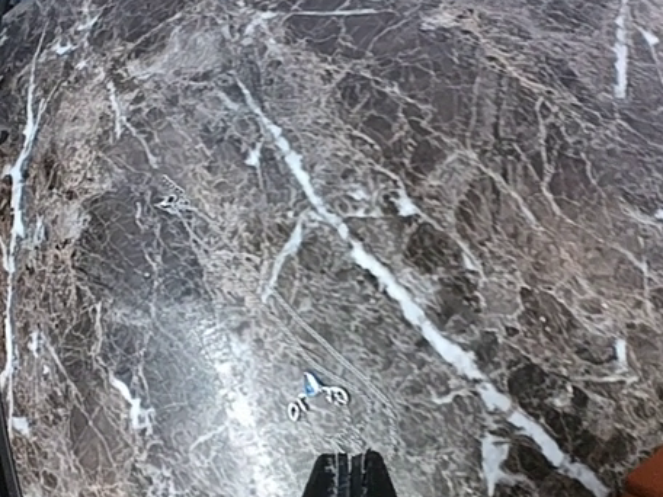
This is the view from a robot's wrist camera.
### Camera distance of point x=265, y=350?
I'd estimate 7.1 in.

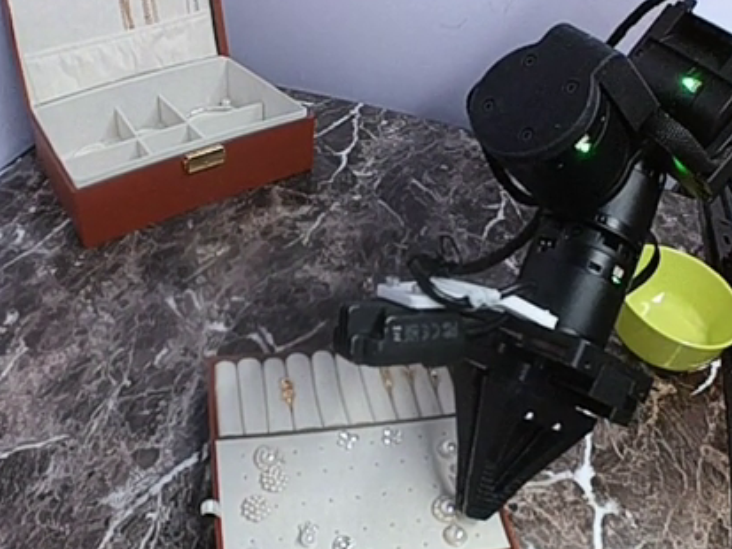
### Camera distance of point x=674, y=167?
I'd estimate 10.6 in.

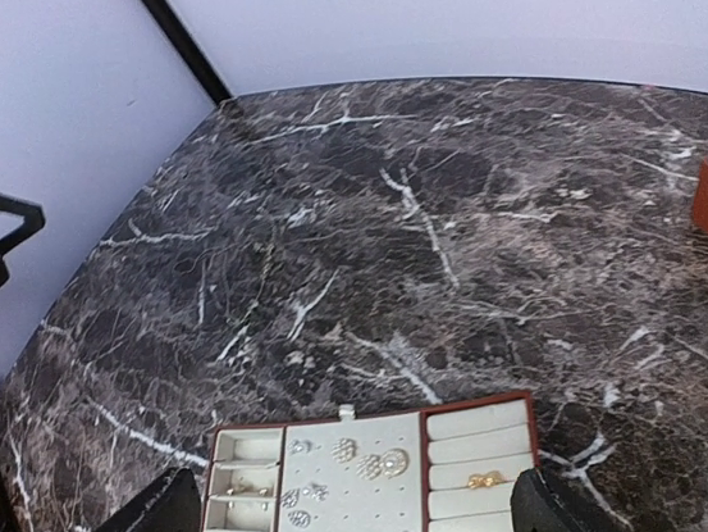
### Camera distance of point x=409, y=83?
I'd estimate 20.4 in.

